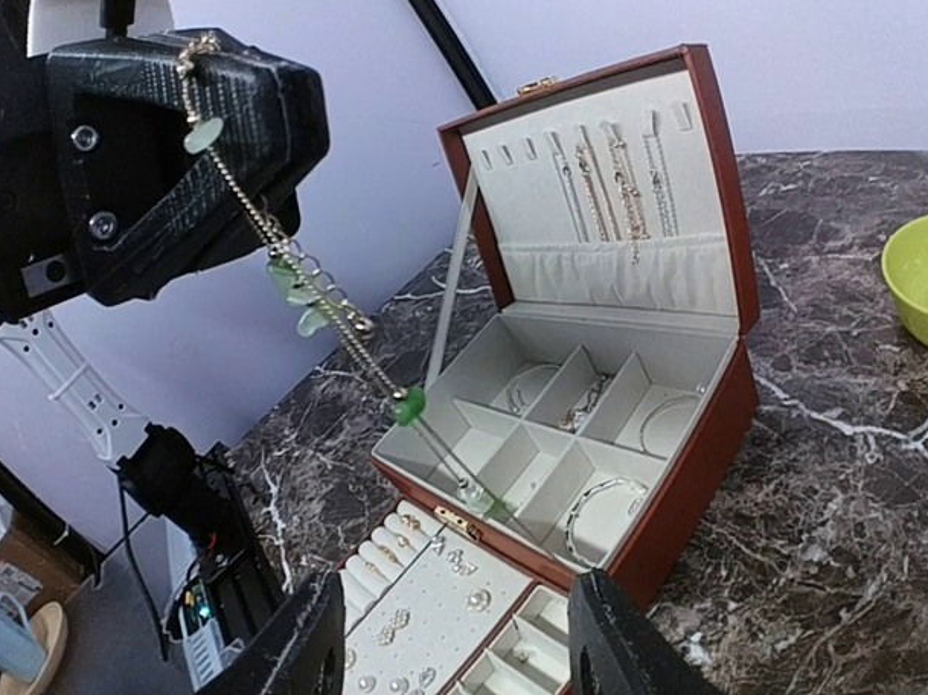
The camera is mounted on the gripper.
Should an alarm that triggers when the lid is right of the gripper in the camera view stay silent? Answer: no
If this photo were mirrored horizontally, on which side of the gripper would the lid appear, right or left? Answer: left
